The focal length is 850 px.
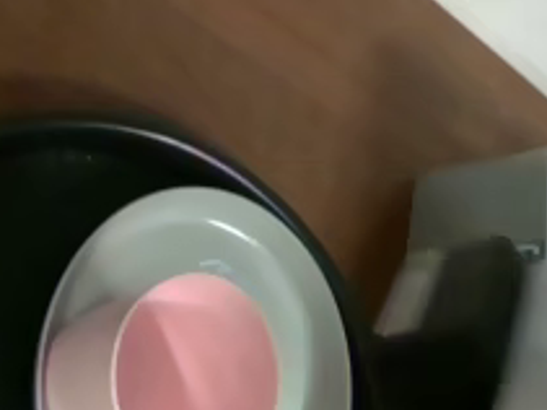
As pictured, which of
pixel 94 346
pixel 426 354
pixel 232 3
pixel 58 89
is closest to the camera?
pixel 426 354

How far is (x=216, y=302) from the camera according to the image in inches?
13.52

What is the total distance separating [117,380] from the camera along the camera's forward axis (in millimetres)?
323

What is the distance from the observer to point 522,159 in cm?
53.8

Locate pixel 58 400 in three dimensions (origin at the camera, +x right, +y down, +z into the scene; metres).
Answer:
(-0.092, 0.083, 0.365)

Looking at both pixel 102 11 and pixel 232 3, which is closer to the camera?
pixel 102 11

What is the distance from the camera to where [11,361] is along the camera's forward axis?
1.210ft

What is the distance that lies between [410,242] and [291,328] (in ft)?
0.472

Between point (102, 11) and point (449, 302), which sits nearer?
point (449, 302)

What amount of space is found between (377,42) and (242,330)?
315 mm

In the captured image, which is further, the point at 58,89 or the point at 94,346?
the point at 58,89

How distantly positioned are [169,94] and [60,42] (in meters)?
0.069

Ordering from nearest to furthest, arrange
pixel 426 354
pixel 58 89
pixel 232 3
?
pixel 426 354
pixel 58 89
pixel 232 3

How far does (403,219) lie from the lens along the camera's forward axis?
58.0 cm

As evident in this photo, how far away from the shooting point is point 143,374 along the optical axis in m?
0.335

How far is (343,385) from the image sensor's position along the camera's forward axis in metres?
0.476

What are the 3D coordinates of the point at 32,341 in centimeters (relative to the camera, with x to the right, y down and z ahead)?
(-10.7, 6.0, 37.7)

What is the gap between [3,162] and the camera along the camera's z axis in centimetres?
37.9

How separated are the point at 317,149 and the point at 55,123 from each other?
0.196 m

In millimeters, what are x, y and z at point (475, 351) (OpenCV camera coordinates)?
(38, 28, 163)

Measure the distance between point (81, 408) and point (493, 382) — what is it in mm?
228

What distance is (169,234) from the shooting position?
42.9 cm

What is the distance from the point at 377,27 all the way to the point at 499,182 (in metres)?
0.146
